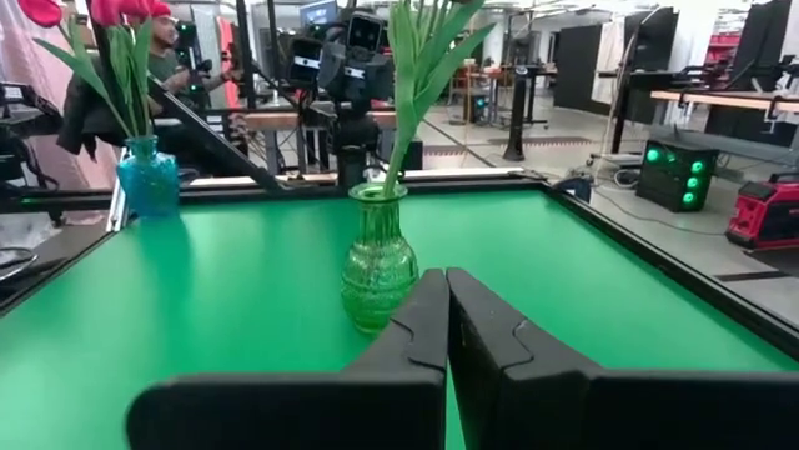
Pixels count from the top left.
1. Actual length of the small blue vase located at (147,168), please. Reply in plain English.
It's 5.0 inches long.
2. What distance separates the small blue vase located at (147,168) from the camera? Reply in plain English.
Close to 24.8 inches.
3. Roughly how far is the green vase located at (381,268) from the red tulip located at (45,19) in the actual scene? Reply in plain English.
It's about 22.6 inches.
